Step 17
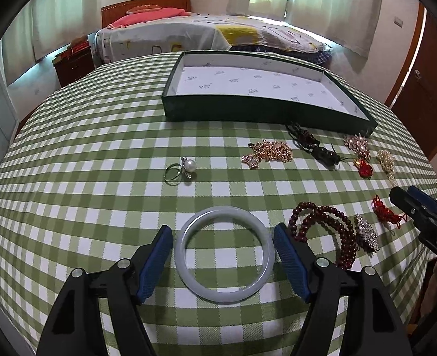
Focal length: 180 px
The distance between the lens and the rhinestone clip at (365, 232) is 119 millimeters.
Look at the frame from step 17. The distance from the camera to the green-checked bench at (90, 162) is 159 millimeters.
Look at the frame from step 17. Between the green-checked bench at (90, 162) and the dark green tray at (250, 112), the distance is 190 millimeters.
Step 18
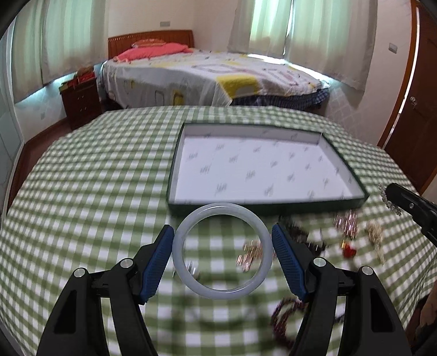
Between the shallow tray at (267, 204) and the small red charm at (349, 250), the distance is 142 millimeters.
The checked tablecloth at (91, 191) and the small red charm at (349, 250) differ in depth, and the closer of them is the small red charm.
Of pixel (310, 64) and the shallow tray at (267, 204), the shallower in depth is the shallow tray at (267, 204).
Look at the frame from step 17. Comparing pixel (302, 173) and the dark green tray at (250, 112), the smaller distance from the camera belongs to pixel (302, 173).
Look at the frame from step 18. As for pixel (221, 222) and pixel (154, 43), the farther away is pixel (154, 43).
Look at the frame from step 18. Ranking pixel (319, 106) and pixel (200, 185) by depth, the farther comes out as pixel (319, 106).
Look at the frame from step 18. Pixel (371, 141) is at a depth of 1247 millimeters.
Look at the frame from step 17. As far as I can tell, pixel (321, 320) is 38 millimeters from the camera.
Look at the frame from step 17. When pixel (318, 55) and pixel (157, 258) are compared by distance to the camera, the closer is pixel (157, 258).
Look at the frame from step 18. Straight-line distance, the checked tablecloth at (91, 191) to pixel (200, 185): 191 millimeters.
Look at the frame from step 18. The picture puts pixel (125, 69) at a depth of 1070 millimeters.
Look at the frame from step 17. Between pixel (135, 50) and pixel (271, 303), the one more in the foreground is pixel (271, 303).
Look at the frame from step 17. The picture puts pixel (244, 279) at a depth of 107 millimeters.
